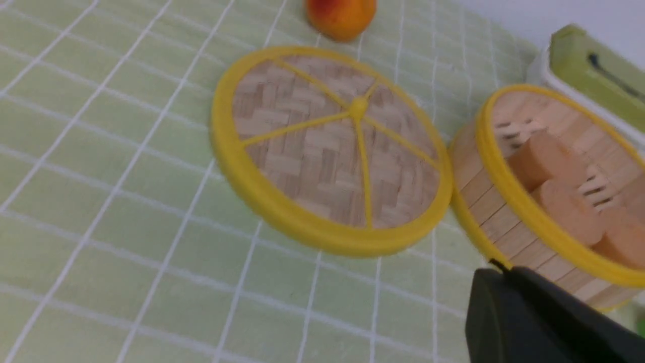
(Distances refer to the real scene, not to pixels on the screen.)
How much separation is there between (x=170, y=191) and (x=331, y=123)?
13.5 centimetres

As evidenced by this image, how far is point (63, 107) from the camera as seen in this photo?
316 mm

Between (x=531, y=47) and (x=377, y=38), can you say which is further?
(x=531, y=47)

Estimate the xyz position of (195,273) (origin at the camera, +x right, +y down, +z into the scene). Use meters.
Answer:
(-0.080, 0.053, 0.281)

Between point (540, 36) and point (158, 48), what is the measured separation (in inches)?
23.66

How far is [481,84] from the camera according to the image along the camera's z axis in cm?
57.3

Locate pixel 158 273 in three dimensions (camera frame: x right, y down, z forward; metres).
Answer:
(-0.099, 0.051, 0.273)

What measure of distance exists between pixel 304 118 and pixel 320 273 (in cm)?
12.3

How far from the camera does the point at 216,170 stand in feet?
1.10

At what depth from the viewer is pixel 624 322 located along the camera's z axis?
40.2 centimetres

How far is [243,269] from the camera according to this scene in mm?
296

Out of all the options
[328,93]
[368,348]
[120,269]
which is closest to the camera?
[120,269]

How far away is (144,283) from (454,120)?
363 millimetres

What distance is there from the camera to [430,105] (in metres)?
0.50

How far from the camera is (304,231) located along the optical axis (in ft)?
1.04

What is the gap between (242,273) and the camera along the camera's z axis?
0.964 feet

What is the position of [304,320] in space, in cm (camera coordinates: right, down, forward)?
(-1.3, 8.5, 29.1)

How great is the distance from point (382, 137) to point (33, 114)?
253 mm

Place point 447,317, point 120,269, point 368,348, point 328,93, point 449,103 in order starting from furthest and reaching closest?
point 449,103, point 328,93, point 447,317, point 368,348, point 120,269

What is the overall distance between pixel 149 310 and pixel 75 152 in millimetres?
119

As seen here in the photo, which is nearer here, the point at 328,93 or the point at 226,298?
the point at 226,298

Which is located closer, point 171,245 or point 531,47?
point 171,245

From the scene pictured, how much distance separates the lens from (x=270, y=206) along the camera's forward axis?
1.032ft
